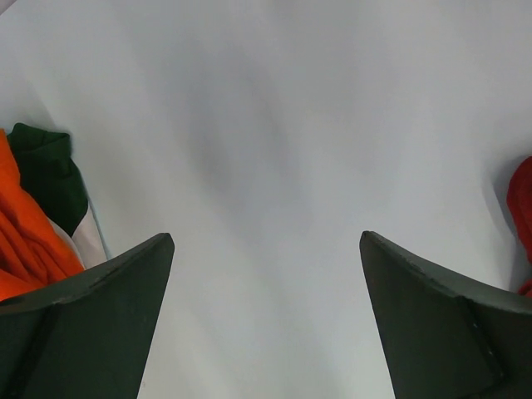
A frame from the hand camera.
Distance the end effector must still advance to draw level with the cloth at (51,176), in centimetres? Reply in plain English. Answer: The approach-axis offset between the TCP and the cloth at (51,176) is 11.5 centimetres.
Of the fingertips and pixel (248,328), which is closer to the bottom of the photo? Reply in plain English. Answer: Pixel (248,328) is nearer the bottom of the photo than the fingertips.
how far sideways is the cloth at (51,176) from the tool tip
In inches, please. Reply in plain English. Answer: Measured left/right from the fingertips, the cloth at (51,176) sits 7.4 inches left.
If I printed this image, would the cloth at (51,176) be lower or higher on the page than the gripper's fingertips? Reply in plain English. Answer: In the image, the cloth at (51,176) appears higher than the gripper's fingertips.
